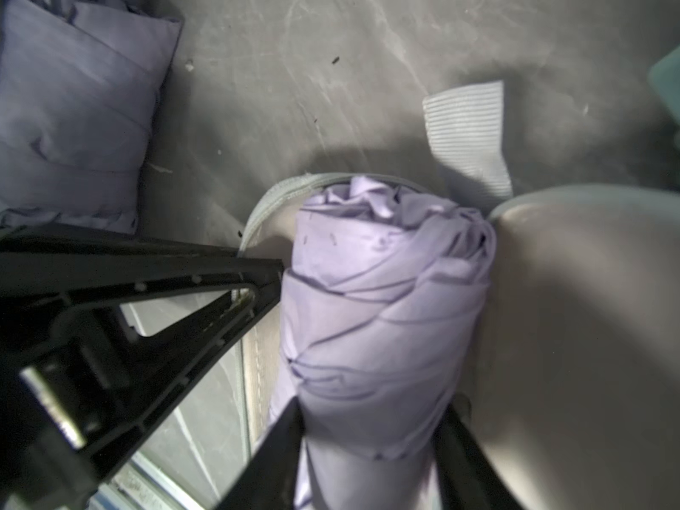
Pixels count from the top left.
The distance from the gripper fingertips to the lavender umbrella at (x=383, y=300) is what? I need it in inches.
around 1.7in
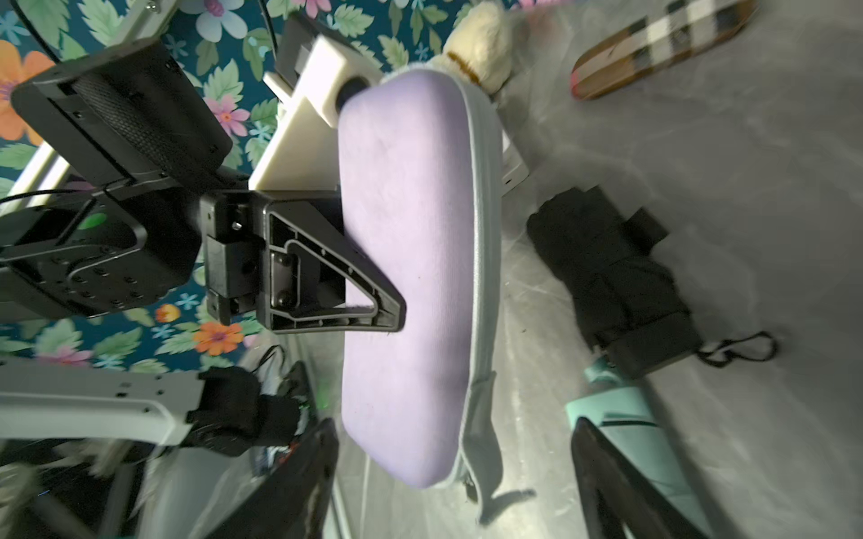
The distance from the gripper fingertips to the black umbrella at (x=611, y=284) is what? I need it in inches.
around 7.3in
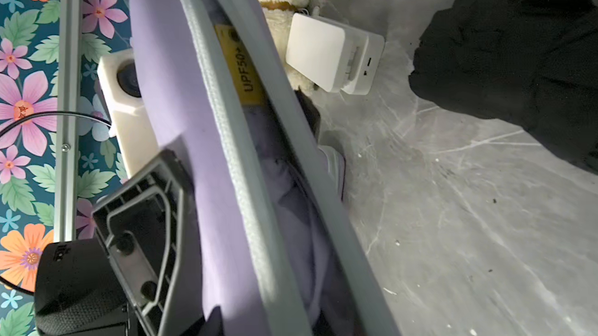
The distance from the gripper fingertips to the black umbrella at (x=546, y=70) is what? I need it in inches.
around 7.5in
